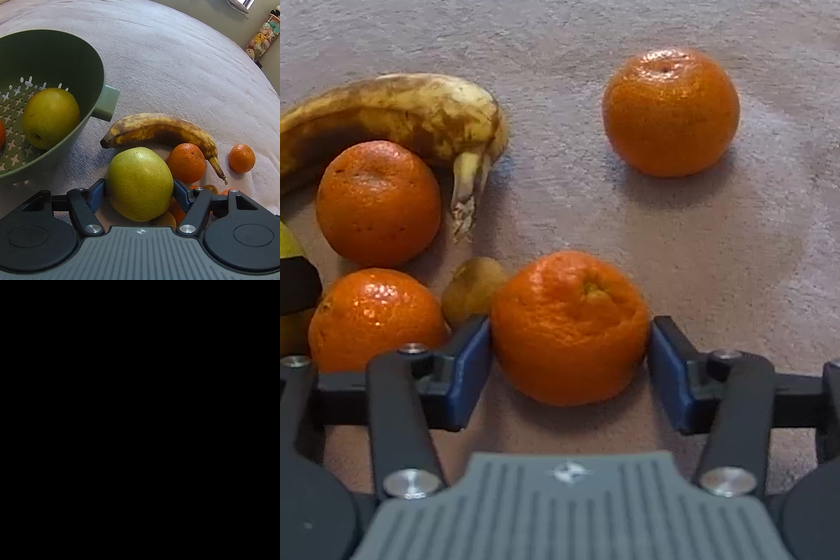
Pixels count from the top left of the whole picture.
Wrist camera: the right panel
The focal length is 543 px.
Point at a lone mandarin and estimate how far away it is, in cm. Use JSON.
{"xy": [670, 112], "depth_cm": 17.3}
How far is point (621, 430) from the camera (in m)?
0.153
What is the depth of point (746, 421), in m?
0.073
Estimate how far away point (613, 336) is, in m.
0.125
